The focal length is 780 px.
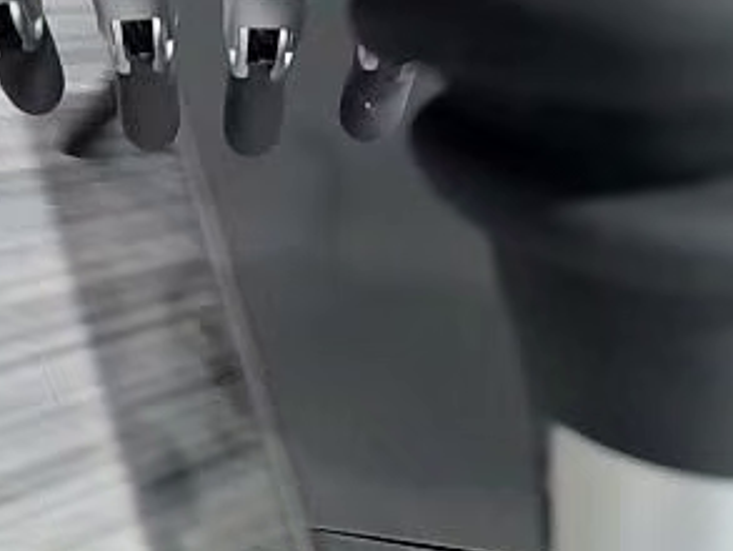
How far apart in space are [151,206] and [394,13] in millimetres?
641

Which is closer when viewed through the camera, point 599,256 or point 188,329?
point 599,256

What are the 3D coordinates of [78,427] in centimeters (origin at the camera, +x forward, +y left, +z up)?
(60.5, 23.4, -12.5)

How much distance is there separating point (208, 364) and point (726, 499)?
65.0 cm

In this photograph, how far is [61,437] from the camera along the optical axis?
0.594 meters

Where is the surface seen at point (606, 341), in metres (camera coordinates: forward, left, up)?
(0.069, -0.019, -0.005)

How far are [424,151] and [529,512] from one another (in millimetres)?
317

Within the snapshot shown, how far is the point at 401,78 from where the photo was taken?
0.154 m

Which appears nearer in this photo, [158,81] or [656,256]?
[656,256]

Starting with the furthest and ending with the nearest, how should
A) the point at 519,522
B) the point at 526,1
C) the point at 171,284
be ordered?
1. the point at 171,284
2. the point at 519,522
3. the point at 526,1

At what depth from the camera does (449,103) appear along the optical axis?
72mm

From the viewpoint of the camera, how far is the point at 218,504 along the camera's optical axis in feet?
2.223

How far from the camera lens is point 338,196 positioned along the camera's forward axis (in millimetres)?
410

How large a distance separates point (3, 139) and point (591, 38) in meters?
0.636

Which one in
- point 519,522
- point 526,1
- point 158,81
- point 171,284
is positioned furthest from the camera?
point 171,284

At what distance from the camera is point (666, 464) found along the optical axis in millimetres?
71

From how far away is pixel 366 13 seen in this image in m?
0.077

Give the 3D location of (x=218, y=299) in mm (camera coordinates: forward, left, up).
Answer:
(711, 138, -23)

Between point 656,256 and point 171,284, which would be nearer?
point 656,256

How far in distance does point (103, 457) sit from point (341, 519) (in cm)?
24.7

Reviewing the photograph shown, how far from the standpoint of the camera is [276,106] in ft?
0.588

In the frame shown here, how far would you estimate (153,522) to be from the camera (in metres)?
0.635

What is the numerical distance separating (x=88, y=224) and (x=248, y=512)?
29.5 cm
